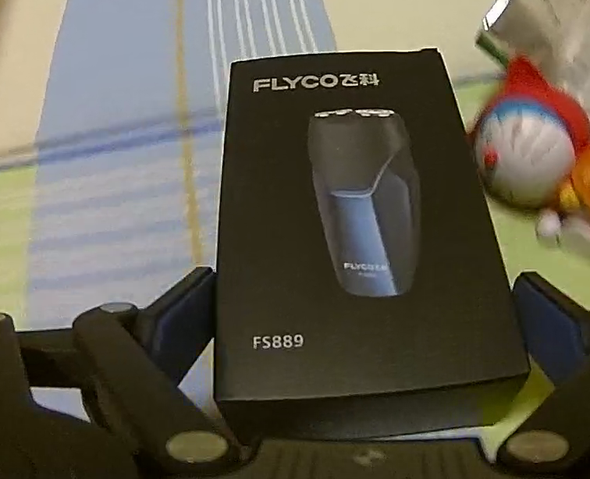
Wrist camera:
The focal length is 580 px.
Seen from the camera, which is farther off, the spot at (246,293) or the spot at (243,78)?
The spot at (243,78).
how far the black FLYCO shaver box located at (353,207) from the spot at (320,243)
Roughly 1.2 centimetres.
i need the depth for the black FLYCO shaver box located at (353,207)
Roughly 14.4 centimetres.
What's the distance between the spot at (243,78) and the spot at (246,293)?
Roughly 7.1 centimetres.
